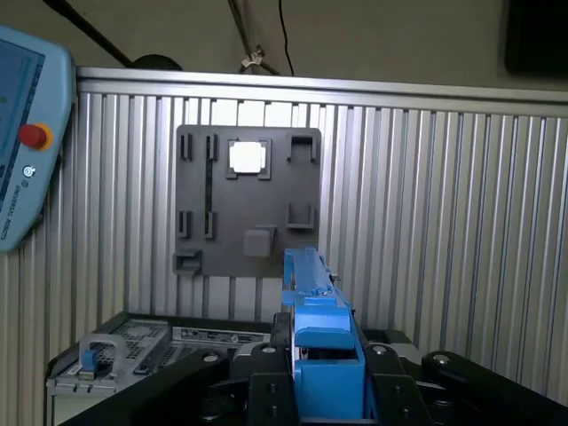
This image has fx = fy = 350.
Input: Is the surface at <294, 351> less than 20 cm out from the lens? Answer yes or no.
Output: Yes.
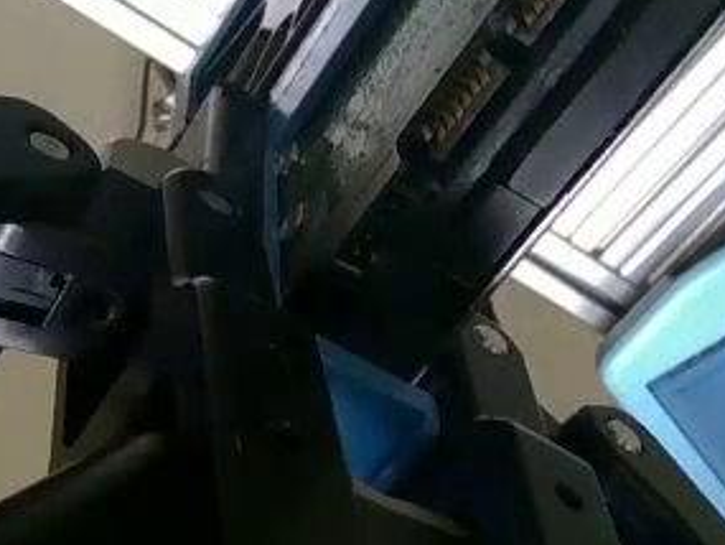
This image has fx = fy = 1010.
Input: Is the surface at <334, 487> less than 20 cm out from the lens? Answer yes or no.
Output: Yes.
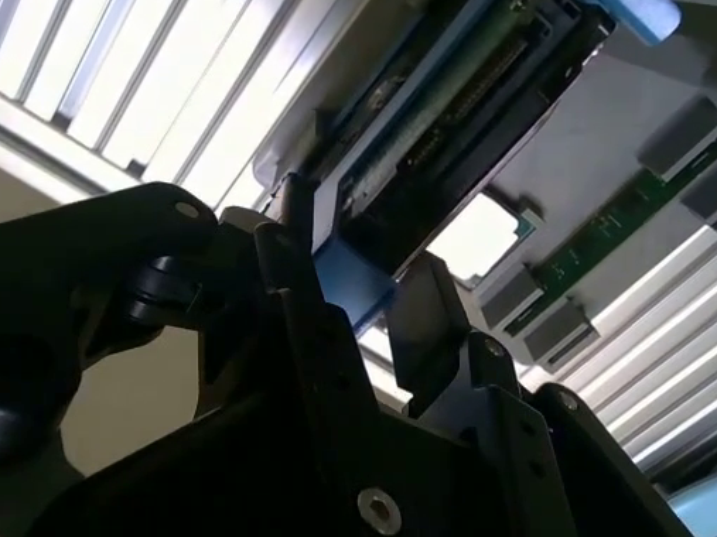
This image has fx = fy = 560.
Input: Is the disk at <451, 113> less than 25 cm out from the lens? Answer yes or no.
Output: Yes.
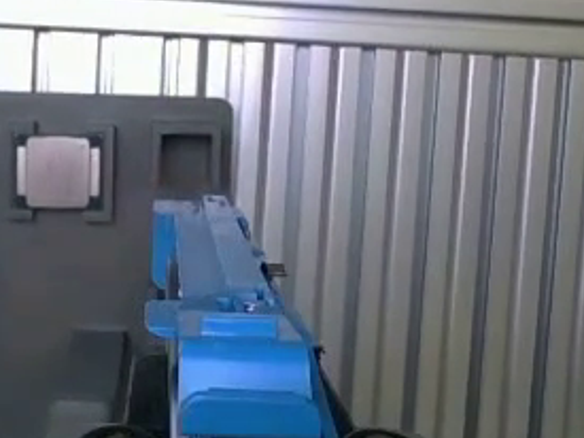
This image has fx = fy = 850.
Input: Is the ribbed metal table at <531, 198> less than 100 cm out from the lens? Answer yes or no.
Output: Yes.
